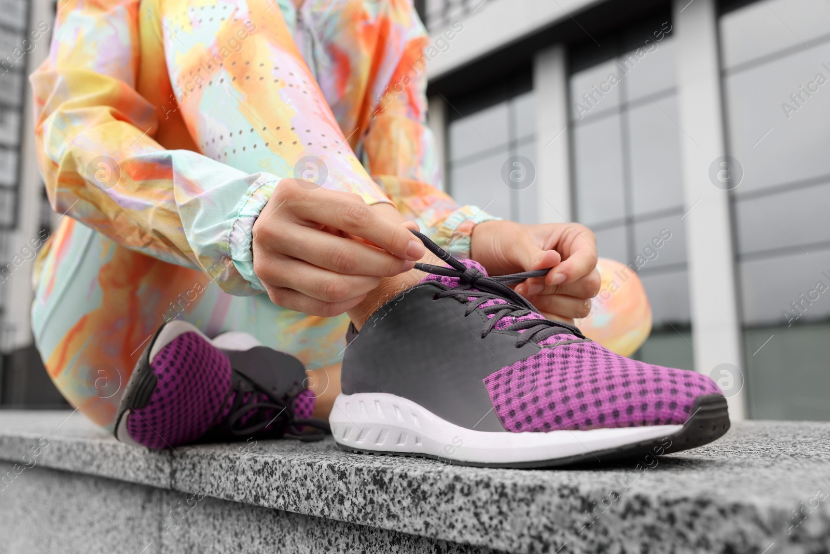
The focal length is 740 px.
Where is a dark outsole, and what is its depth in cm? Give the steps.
Location: (679, 441)
Endpoints: (340, 448), (729, 424)
Apparent span = √((729 − 340)² + (448 − 424)²) = 390 px
Real span ≈ 21.9 cm
Distance = focal length × real span / apparent span = 740 × 21.9 / 390 = 41.6 cm
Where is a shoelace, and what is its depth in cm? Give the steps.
Location: (492, 294)
Endpoints: (413, 232), (584, 337)
Apparent span = √((584 − 413)² + (337 − 232)²) = 201 px
Real span ≈ 14.8 cm
Distance = focal length × real span / apparent span = 740 × 14.8 / 201 = 54.5 cm
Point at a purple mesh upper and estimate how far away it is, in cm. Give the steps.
Location: (592, 390)
Endpoints: (487, 390), (720, 392)
Apparent span = √((720 − 487)² + (392 − 390)²) = 233 px
Real span ≈ 13.8 cm
Distance = focal length × real span / apparent span = 740 × 13.8 / 233 = 43.8 cm
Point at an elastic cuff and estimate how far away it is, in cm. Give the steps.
Location: (247, 228)
Endpoints: (243, 277), (257, 179)
Apparent span = √((257 − 243)² + (277 − 179)²) = 99 px
Real span ≈ 6.8 cm
Distance = focal length × real span / apparent span = 740 × 6.8 / 99 = 50.8 cm
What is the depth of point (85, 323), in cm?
78.9
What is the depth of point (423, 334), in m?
0.527
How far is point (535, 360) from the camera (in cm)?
47.8
